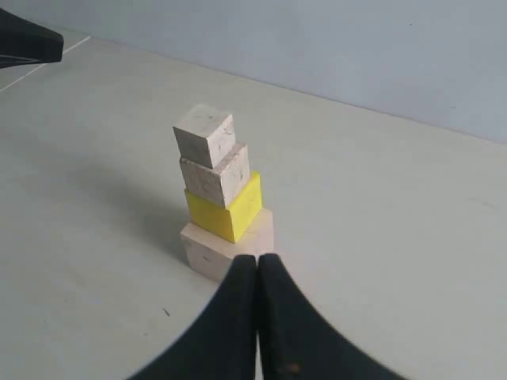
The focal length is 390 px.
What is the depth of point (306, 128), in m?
0.70
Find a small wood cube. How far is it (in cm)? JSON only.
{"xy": [204, 131], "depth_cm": 34.3}
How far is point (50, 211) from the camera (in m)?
0.61
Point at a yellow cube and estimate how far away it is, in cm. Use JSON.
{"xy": [230, 222], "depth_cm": 40.9}
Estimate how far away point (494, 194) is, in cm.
56.3
